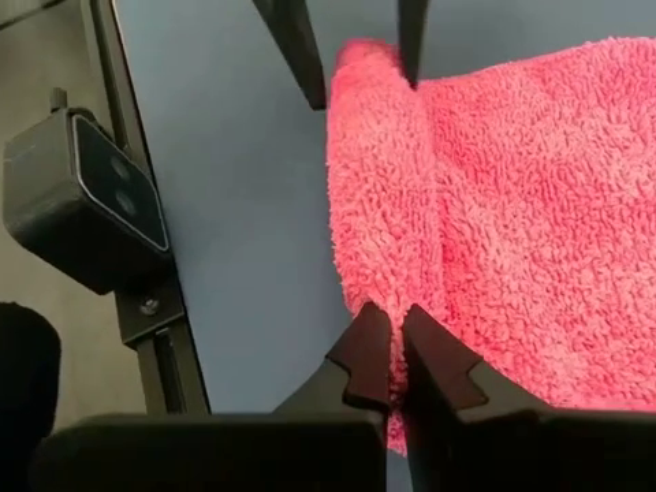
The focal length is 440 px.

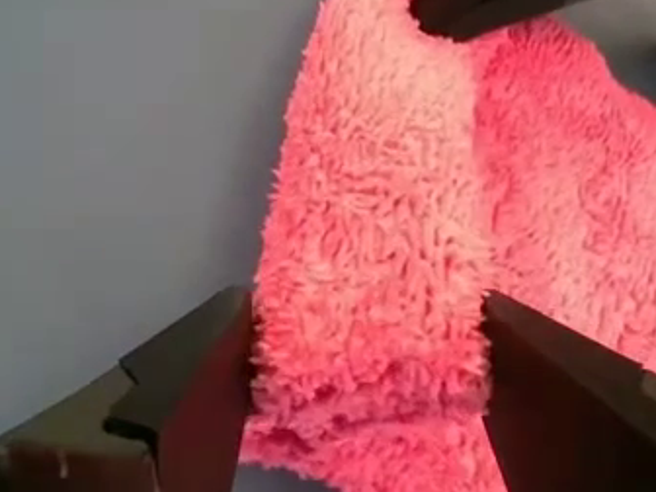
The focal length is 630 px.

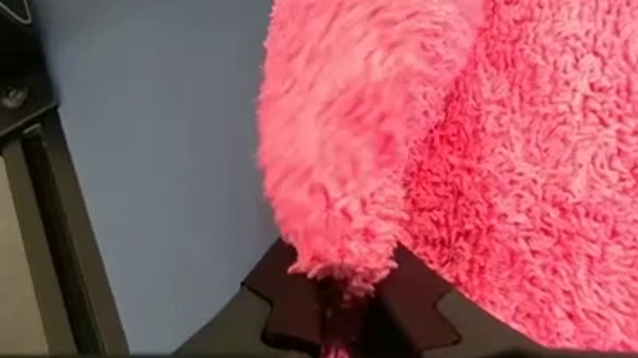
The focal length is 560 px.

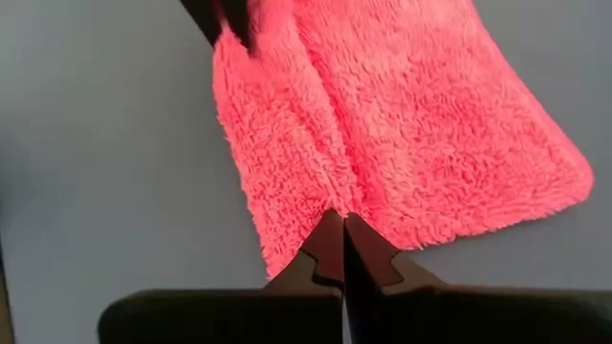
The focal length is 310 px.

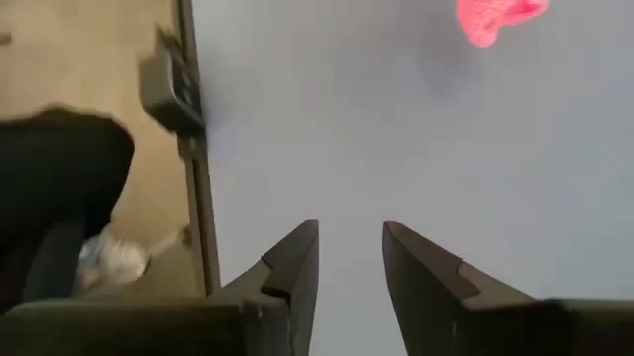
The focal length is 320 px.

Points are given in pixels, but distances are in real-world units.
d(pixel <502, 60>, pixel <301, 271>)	27.9 centimeters
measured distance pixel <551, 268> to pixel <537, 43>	18.4 centimeters
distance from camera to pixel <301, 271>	6.9 centimeters
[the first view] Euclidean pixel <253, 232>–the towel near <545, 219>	11.3 centimeters
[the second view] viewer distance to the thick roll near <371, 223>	11.2 centimeters
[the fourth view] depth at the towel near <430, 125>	14.4 centimeters
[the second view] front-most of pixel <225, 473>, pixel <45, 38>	Pixel <225, 473>
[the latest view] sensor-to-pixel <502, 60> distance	26.5 centimeters
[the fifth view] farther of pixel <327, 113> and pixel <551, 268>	Pixel <327, 113>
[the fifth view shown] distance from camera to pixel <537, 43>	26.5 centimeters
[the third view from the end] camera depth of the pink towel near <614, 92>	13.3 centimeters
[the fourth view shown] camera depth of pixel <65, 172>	16.0 centimeters
